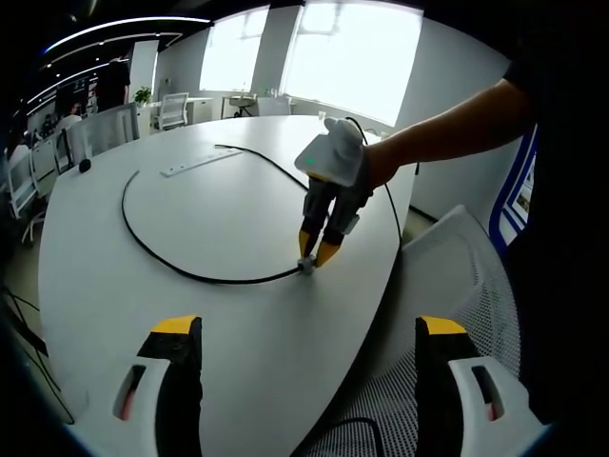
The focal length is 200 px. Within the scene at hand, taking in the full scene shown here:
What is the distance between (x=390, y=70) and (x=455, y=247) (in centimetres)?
247.5

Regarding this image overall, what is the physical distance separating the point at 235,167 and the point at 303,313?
0.455m

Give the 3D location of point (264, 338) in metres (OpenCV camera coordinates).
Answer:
(-0.051, 0.125, 0.207)

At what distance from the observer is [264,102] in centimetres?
141.1

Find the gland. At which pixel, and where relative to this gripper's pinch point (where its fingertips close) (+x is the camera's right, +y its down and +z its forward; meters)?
(307, 267), offset (-0.003, -0.005, 0.177)

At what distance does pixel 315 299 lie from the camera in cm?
26.6

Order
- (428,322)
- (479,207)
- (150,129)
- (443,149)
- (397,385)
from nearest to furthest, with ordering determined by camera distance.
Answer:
(428,322) → (397,385) → (443,149) → (479,207) → (150,129)

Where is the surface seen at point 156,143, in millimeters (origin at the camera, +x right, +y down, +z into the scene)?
(-649, -375, 623)

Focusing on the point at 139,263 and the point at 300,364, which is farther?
the point at 139,263

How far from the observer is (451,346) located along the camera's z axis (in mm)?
64

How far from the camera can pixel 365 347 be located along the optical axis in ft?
0.764

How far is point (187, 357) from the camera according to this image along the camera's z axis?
0.063m

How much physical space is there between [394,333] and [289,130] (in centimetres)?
108.9

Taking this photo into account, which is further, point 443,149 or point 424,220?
point 424,220

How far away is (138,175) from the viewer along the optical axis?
0.409 metres

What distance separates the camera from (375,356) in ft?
0.714

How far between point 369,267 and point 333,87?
266.2 cm

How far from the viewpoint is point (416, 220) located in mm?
2210
